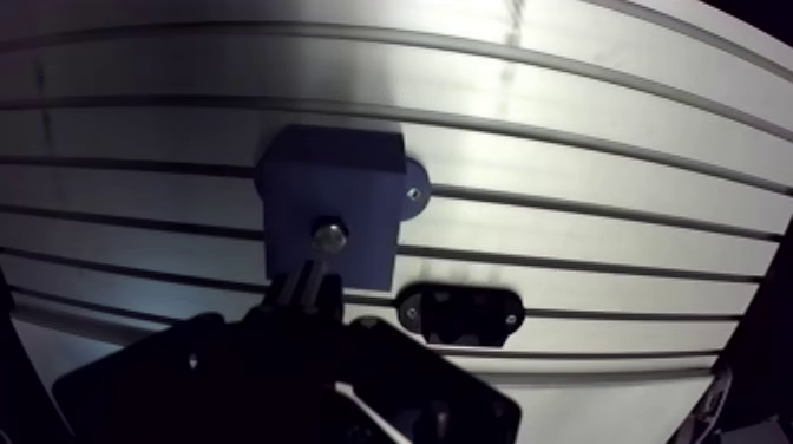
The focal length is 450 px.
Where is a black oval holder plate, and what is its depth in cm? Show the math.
Pixel: (460, 314)
Edge pixels: (398, 310), (523, 320)
Apparent size = √((523 - 398)² + (320 - 310)²) = 125 px
Physical size ≈ 10.2 cm
Distance = focal length · physical size / apparent size = 450 · 10.2 / 125 = 36.7 cm
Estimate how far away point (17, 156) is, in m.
0.290
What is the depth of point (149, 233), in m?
0.325
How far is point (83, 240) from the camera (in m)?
0.328
